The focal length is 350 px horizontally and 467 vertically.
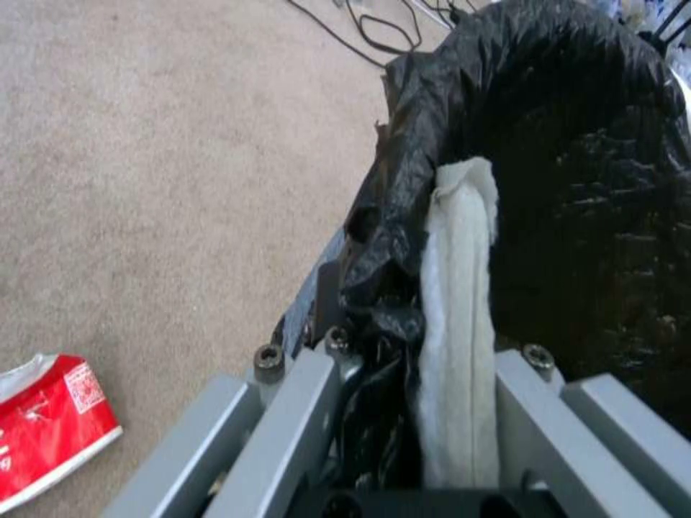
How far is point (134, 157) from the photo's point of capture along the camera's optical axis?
56.9 centimetres

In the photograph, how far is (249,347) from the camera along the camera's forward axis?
1.516 ft

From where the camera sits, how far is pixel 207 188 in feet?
1.913

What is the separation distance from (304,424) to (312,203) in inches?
22.56

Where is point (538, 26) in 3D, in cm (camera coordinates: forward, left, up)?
(12.6, -6.9, 6.2)

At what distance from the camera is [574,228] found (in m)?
0.188

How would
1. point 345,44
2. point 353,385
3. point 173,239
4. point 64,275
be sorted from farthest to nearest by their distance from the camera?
point 345,44
point 173,239
point 64,275
point 353,385

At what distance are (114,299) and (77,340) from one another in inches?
2.07

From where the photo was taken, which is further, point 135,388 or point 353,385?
point 135,388

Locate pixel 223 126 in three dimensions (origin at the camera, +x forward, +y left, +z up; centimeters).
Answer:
(67.6, 23.4, 18.8)

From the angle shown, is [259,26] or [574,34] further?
[259,26]

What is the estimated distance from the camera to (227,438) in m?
0.079

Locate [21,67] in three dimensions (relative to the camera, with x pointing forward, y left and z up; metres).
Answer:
(0.599, 0.554, 0.241)

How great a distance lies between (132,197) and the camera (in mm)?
529

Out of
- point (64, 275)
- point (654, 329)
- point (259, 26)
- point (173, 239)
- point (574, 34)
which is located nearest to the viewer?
point (574, 34)

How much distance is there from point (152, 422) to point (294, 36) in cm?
82.5

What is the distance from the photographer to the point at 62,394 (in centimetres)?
34.6

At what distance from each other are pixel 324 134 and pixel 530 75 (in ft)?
2.132

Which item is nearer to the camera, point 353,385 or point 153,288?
point 353,385

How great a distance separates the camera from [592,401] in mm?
80

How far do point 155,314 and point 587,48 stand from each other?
1.551 ft

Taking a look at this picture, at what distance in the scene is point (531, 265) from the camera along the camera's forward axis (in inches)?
7.89

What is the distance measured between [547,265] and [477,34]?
125 millimetres
